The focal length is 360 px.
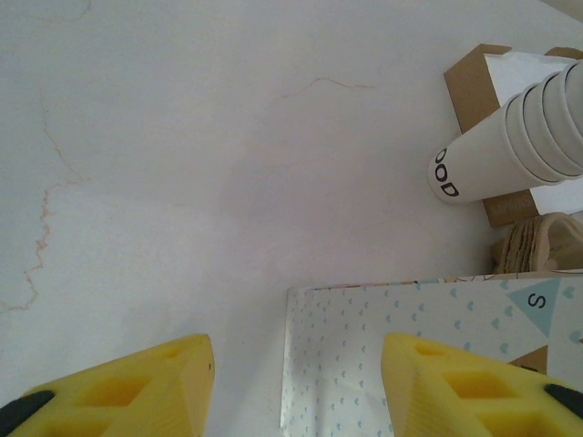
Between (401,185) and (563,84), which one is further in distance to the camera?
(401,185)

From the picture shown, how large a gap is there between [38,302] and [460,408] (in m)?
0.276

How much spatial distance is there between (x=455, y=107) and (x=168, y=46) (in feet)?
1.109

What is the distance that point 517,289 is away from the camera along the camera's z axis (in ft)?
0.372

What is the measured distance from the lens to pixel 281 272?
0.312 metres

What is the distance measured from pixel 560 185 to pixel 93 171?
0.494 metres

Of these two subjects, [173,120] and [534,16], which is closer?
[173,120]

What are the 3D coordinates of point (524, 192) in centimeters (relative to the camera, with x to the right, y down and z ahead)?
(24.7, -2.7, 37.8)

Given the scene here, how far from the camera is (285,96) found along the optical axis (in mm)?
358

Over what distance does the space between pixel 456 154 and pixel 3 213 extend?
38.9 centimetres

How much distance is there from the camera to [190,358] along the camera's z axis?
7.7cm

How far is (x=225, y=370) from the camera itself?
0.276 metres

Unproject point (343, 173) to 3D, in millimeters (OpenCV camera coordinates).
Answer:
(52, -45, 361)

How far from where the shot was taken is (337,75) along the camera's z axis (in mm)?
389

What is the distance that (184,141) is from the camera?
1.015 ft

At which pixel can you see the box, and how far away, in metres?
(474, 77), 0.413 metres

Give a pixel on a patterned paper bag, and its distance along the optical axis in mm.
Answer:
[346,350], 198 mm

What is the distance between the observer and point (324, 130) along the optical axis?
366mm

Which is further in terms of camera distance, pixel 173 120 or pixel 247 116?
pixel 247 116
